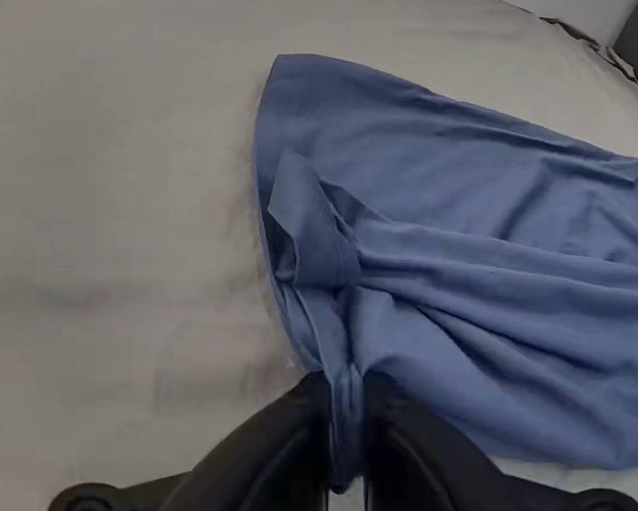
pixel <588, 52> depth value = 77.0 cm
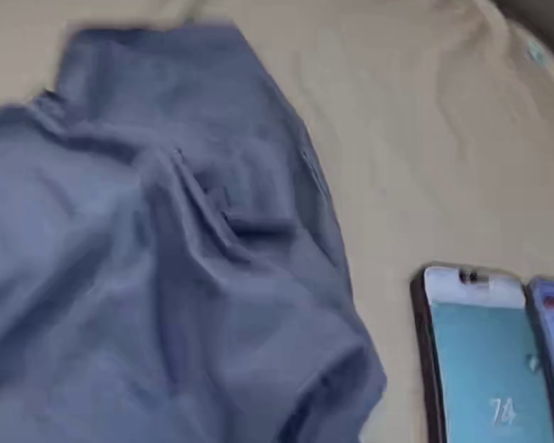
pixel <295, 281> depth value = 19.5 cm
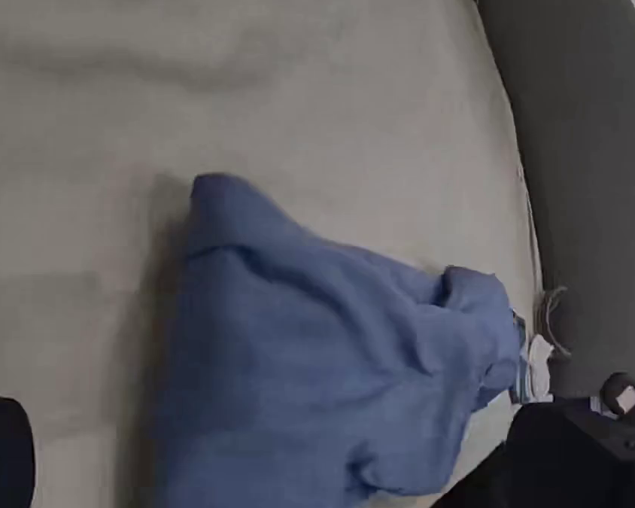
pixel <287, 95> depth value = 26.1 cm
